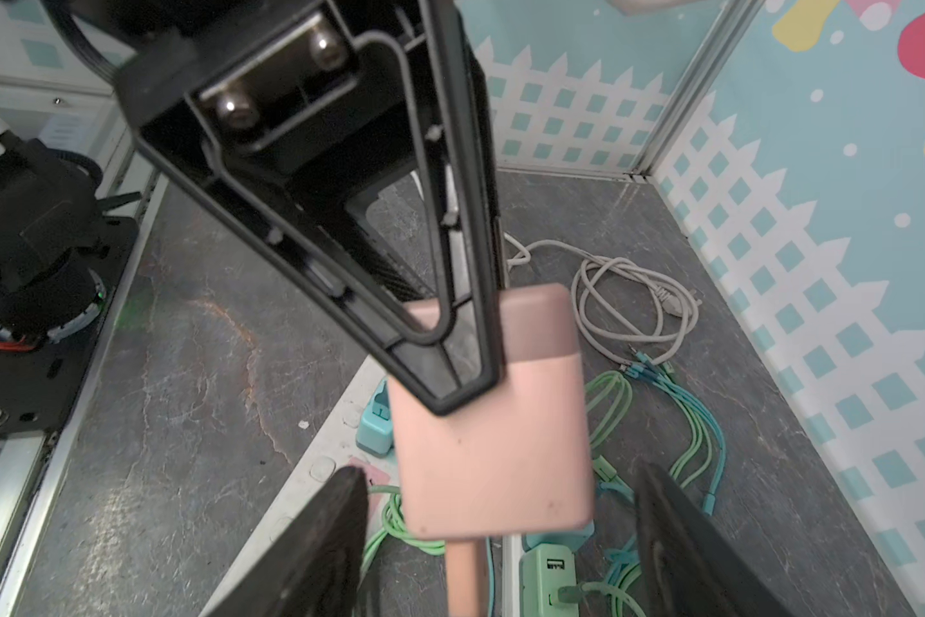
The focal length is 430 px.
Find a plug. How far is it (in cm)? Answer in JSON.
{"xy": [495, 449], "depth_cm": 8.6}
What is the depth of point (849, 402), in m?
0.511
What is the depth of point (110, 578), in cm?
27.7
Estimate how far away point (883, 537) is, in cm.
47.6
